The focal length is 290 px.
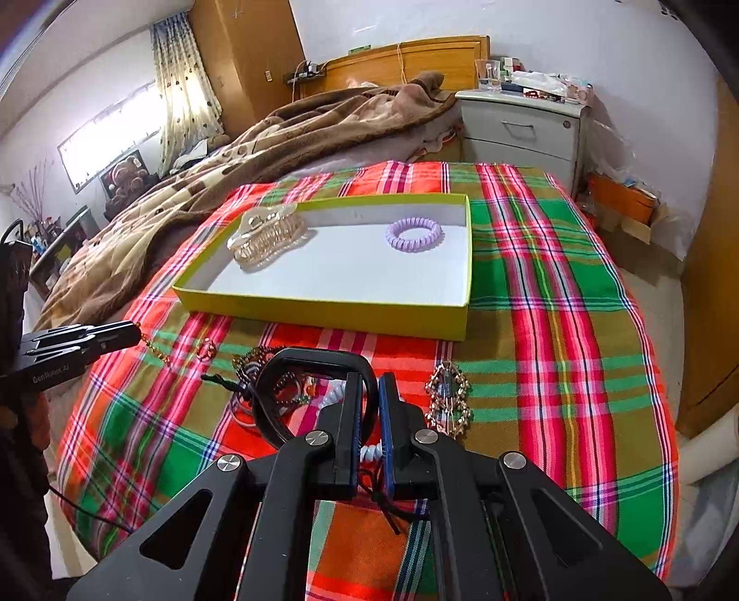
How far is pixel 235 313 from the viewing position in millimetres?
232

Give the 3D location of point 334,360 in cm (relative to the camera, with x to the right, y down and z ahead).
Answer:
(-1.5, 2.3, 12.8)

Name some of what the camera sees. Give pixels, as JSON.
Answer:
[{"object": "black hoop bangle", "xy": [318, 358]}, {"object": "gold link bracelet", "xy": [450, 402]}]

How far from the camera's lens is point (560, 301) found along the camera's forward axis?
7.20 inches

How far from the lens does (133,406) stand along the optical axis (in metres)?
0.189

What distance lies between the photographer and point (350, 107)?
972 millimetres

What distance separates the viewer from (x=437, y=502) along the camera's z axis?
5.8cm

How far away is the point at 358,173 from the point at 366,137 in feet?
0.966

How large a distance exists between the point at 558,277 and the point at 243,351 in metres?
0.267

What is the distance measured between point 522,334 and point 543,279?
6.3 cm

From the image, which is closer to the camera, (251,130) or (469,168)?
(469,168)

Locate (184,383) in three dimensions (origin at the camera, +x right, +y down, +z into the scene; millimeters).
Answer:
(-157, 63, 202)

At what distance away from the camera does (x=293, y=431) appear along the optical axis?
159 millimetres

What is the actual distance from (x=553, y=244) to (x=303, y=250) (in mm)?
251

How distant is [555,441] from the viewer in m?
0.121

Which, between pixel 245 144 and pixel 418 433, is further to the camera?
pixel 245 144

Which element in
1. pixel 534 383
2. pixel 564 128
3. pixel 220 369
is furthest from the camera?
pixel 564 128

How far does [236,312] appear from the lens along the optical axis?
23.1cm
